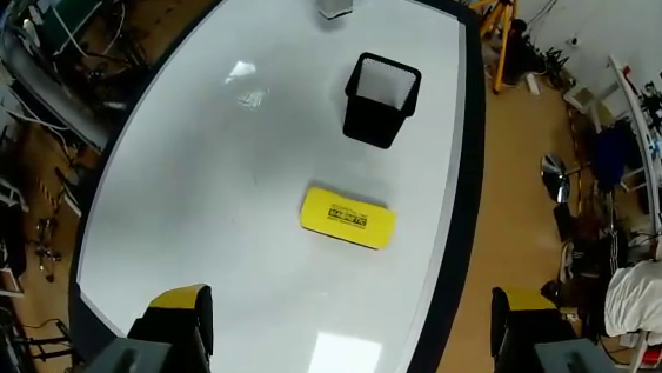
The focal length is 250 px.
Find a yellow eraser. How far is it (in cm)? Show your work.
Location: (362, 224)
Edge pixels: (302, 205), (392, 233)
Size in pixels = sqrt((392 - 302)**2 + (233 - 205)**2) = 94 px
Actual size ~ 11.1 cm
Distance = focal length * actual size / size in pixels = 250 * 11.1 / 94 = 29.5 cm
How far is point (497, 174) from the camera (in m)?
1.281
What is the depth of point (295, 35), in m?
0.402
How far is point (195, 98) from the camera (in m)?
0.344
